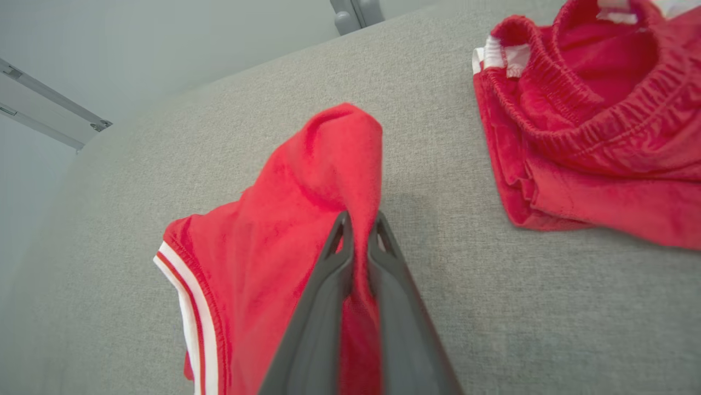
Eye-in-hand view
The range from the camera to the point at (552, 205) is 126mm.
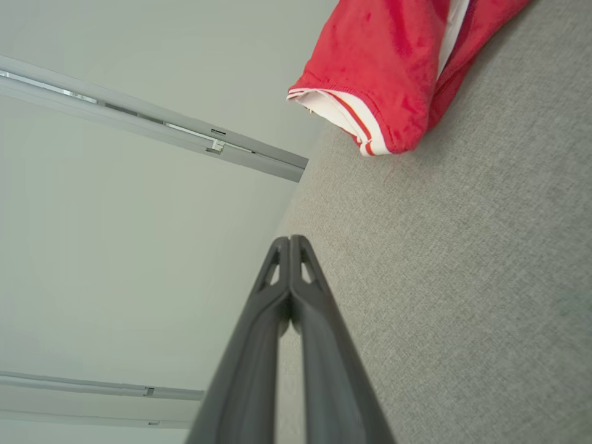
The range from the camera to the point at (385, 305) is 201mm.
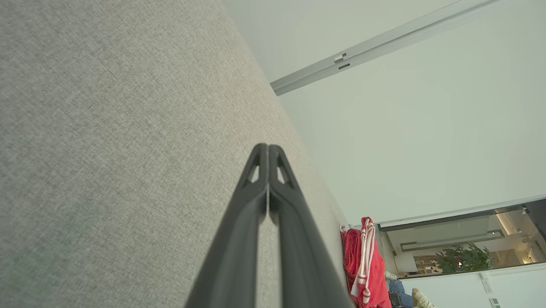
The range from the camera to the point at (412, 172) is 1041mm.
